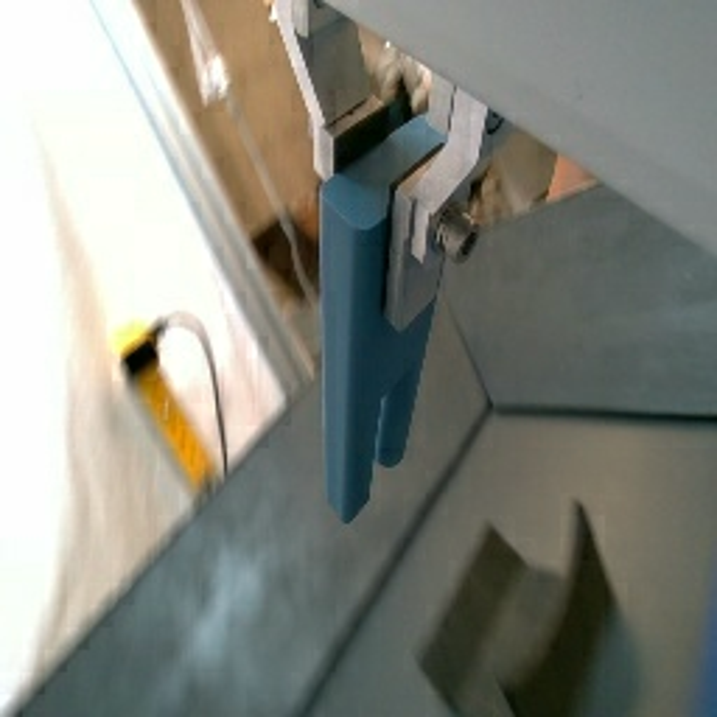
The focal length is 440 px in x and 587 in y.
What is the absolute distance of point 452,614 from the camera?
1.226 ft

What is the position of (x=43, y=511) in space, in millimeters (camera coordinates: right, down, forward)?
(-354, 130, 501)

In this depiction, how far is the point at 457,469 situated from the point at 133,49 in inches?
23.73

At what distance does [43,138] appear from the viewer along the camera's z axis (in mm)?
545

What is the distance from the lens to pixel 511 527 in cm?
44.8

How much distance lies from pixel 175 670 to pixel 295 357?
13.77 inches

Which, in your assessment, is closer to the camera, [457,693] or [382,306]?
[382,306]

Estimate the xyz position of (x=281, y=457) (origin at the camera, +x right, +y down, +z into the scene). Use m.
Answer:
(-0.087, 0.092, 0.557)

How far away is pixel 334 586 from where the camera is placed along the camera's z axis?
48.4 cm

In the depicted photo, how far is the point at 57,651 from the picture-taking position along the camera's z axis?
48.7cm

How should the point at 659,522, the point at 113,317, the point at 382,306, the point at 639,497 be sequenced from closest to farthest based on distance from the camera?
1. the point at 382,306
2. the point at 659,522
3. the point at 639,497
4. the point at 113,317

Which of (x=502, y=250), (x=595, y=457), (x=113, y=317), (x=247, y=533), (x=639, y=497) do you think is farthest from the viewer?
(x=502, y=250)

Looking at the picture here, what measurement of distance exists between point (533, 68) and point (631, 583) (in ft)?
1.225

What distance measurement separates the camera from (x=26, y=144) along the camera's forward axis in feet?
1.765

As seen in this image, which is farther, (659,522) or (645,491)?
(645,491)

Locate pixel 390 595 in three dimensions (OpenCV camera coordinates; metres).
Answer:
(0.044, 0.192, 0.478)

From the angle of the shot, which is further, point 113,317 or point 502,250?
point 502,250

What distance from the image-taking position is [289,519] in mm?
519

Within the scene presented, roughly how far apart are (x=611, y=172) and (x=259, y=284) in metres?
0.607

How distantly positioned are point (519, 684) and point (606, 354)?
0.320 m

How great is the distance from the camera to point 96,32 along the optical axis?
0.583 metres

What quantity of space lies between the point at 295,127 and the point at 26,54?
9.687 ft

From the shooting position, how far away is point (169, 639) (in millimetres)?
451
